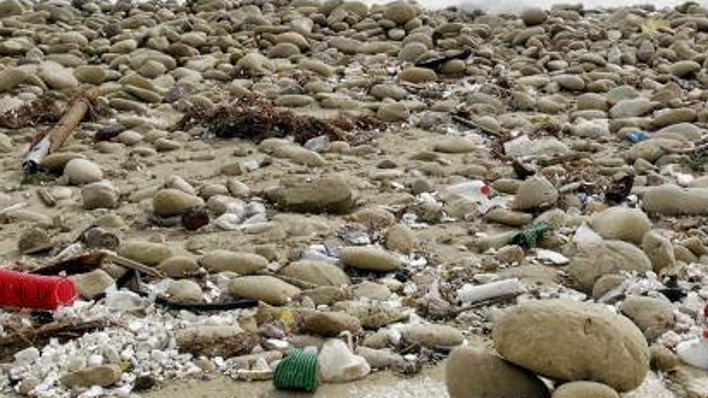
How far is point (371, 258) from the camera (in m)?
4.211
